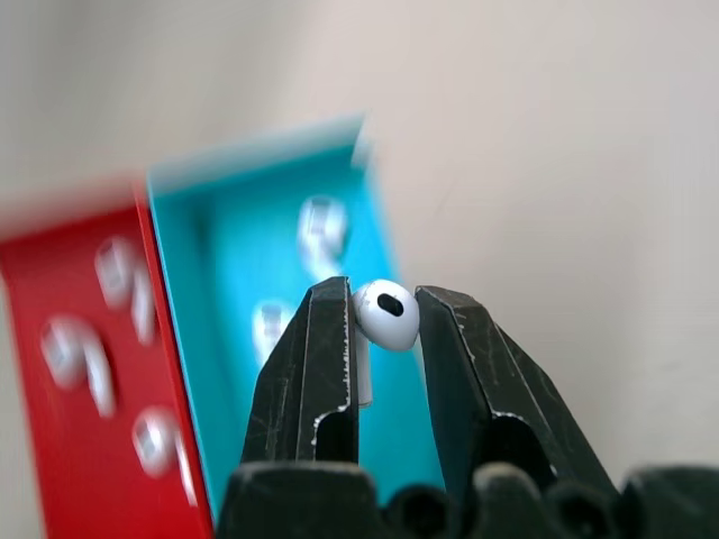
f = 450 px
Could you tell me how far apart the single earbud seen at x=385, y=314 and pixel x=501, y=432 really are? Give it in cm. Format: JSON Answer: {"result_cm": 3.6}
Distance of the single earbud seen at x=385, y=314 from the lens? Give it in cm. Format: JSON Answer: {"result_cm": 9.3}
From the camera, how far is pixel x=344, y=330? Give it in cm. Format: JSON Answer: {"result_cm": 7.4}
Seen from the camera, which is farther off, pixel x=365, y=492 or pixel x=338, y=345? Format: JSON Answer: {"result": "pixel x=338, y=345"}
